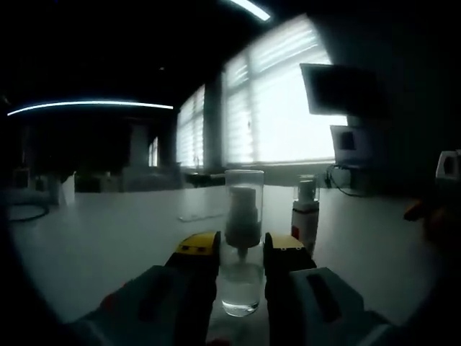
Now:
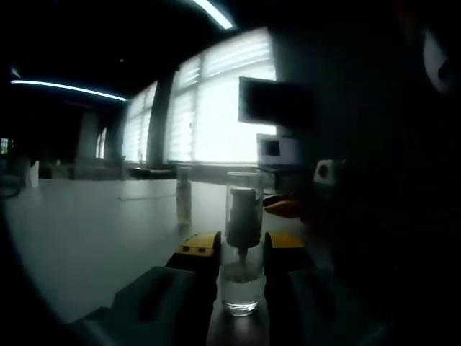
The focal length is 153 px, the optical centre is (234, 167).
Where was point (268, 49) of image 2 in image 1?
[315, 35]
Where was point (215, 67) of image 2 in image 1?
[265, 60]
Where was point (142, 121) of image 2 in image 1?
[194, 126]
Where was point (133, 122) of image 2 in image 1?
[185, 129]
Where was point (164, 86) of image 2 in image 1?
[213, 88]
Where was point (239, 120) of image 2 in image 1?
[310, 111]
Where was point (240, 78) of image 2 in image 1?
[301, 65]
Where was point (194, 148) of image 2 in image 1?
[255, 148]
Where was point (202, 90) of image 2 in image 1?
[255, 87]
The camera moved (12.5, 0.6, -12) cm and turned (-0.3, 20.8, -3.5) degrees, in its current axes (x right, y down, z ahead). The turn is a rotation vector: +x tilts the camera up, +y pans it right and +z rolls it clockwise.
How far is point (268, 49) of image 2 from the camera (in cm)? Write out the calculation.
Match in image 1: (315, 35)
Lens distortion: too large to triangulate
Estimated depth ≈ 142.6 cm
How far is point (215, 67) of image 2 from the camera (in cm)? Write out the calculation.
Match in image 1: (265, 60)
Lens distortion: too large to triangulate
Estimated depth ≈ 184.4 cm
